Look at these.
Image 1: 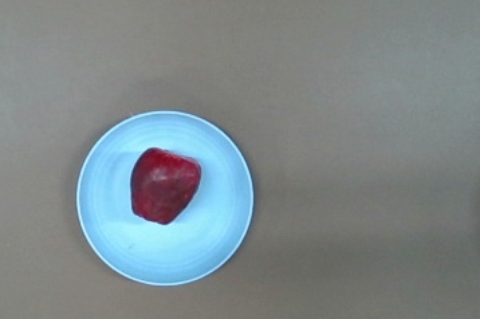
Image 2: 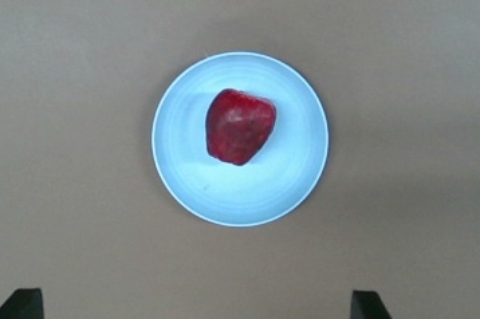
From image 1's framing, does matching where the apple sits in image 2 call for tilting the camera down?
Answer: yes
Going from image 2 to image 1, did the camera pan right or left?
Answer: right
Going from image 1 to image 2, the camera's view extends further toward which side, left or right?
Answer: left
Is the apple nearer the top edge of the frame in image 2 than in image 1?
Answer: yes
